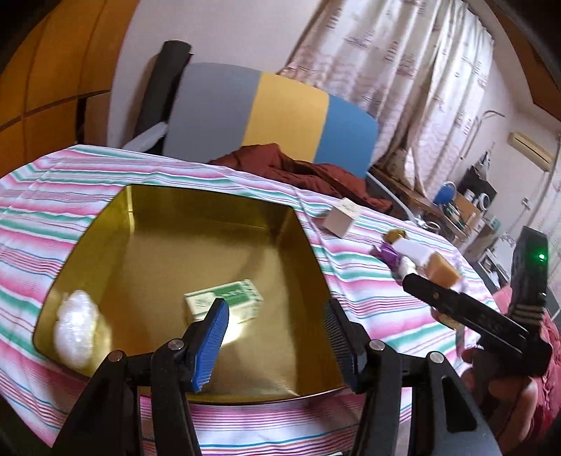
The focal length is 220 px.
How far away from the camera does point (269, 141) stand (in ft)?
3.11

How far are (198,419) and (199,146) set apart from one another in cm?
101.8

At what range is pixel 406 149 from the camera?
1.17m

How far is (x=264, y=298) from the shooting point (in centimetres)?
25.1

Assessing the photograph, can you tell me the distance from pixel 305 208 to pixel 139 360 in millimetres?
440

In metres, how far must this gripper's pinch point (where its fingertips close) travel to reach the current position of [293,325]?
0.12

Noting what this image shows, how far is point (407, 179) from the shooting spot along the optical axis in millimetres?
1220

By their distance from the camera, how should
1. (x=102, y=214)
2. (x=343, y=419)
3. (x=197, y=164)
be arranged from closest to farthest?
(x=343, y=419) < (x=102, y=214) < (x=197, y=164)

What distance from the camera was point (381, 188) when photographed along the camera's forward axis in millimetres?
1058

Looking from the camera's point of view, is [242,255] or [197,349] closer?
[197,349]

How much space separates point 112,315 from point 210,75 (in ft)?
3.43

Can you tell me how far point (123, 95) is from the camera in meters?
0.80

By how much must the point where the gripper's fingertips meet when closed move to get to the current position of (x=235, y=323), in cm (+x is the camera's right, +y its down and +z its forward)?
(-4.0, 4.4, 7.5)

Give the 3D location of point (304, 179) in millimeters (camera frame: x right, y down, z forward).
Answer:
(90, -206, 650)

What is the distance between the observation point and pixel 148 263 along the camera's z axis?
233mm

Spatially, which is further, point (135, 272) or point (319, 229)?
point (319, 229)

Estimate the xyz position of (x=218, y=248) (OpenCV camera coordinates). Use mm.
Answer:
(-79, 5, 293)

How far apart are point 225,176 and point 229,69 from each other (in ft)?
2.42

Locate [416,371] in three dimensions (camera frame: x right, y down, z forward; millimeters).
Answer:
(55, 50, 61)

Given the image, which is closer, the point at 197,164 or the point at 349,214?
the point at 349,214

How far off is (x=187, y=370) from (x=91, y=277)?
0.714 ft

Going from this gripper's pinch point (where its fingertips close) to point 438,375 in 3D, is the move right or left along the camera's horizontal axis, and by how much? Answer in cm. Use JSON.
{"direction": "right", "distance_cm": 6.0}

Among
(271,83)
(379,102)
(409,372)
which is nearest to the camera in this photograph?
(409,372)

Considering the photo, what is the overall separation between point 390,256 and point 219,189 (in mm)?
374

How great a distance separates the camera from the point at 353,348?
74mm

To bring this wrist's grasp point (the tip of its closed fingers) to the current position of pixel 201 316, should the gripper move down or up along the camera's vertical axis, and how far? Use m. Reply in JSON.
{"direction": "down", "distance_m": 0.025}

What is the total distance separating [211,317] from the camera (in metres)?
0.10
